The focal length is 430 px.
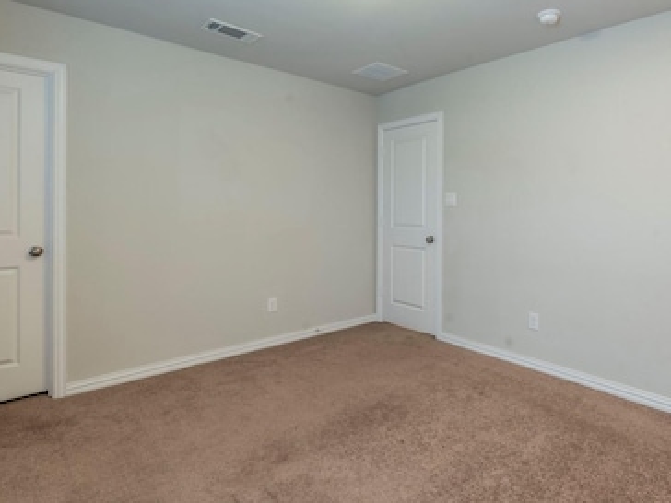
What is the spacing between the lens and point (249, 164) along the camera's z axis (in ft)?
12.3

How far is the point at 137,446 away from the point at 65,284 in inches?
48.7

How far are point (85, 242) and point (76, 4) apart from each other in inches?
57.7

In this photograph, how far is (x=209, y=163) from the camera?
3572mm

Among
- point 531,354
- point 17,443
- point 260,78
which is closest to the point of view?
point 17,443

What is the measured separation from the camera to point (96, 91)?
10.3 ft

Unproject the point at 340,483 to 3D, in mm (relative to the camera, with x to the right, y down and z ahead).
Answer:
(56, 1009, 1985)

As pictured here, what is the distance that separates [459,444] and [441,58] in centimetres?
275

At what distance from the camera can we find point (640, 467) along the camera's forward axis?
182 centimetres

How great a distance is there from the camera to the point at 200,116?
137 inches

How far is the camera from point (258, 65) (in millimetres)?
3666

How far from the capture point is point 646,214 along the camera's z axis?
2313 mm

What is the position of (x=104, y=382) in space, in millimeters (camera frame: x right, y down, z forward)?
(-1458, 844, 3289)

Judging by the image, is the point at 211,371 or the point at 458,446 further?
the point at 211,371

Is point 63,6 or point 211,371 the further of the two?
point 211,371

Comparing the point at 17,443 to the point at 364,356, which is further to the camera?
the point at 364,356

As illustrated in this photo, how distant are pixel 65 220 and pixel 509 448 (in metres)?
2.99

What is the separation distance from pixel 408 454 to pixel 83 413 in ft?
6.35

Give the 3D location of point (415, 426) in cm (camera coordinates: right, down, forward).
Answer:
(48, 96, 240)

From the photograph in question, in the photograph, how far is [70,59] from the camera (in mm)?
3033

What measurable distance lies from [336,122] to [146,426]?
9.42 ft

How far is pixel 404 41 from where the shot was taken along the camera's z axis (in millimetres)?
2921

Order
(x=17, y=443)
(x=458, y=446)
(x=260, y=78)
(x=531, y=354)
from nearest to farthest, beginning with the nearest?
(x=458, y=446) → (x=17, y=443) → (x=531, y=354) → (x=260, y=78)
